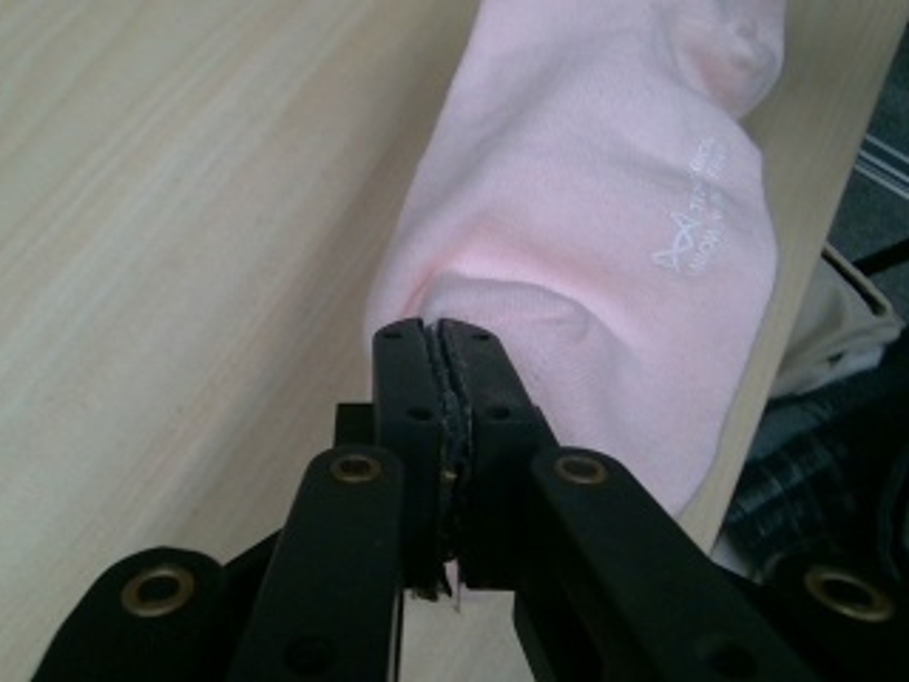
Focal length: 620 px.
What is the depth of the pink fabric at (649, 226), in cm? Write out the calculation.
Actual size: about 7.2 cm
Opposite edges: (431, 147), (775, 273)
Size in the image = sqrt((775 - 431)^2 + (273 - 147)^2) = 366 px
Depth = focal length * actual size / size in the image = 620 * 7.2 / 366 = 12.2 cm
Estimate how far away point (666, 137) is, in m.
0.124
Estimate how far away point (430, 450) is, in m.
0.080
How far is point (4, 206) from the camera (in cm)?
19.1
